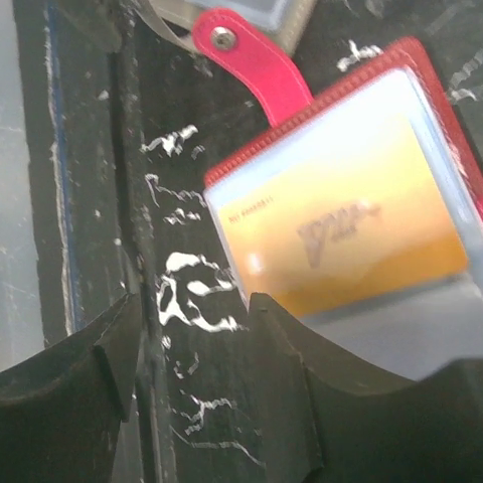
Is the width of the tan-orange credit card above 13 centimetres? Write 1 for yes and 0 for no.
0
